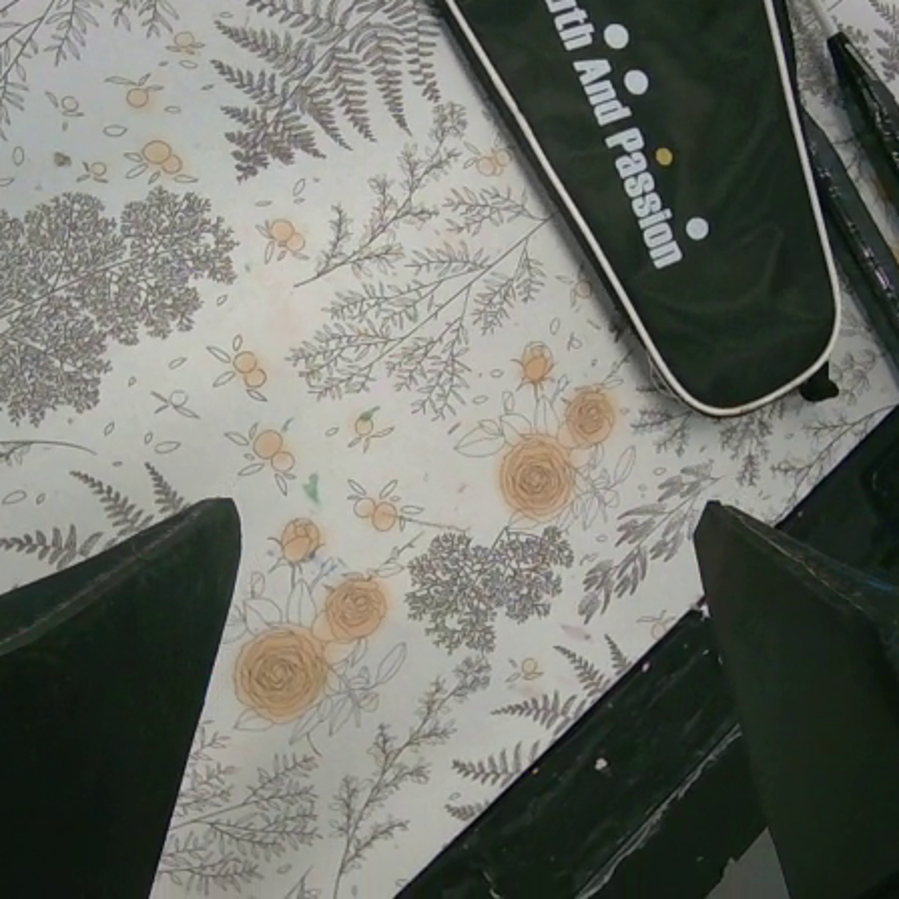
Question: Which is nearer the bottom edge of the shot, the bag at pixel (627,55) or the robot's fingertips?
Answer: the robot's fingertips

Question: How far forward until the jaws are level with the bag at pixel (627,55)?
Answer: 30.9 centimetres

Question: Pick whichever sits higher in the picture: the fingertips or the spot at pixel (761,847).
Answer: the fingertips

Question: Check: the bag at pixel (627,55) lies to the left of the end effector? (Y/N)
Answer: N

